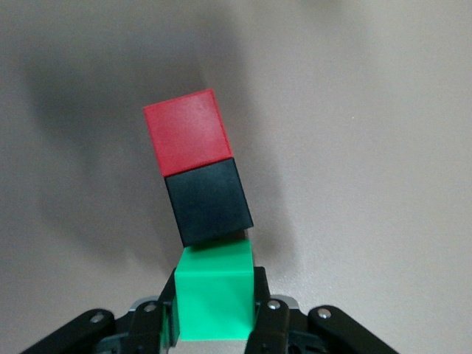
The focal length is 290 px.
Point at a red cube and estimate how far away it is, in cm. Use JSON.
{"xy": [186, 142], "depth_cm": 12.9}
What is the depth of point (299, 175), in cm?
17.0
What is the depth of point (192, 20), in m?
0.170
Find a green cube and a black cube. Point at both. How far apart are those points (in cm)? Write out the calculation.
Green cube: at (215, 299), depth: about 11.6 cm
Black cube: at (208, 203), depth: about 12.7 cm
Gap across the image: about 3.8 cm
Depth gap = 12.7 - 11.6 = 1.1 cm
Total distance = sqrt(gap across the image^2 + depth gap^2) = sqrt(3.8^2 + 1.1^2) = 4.0 cm
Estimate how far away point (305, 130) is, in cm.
17.1
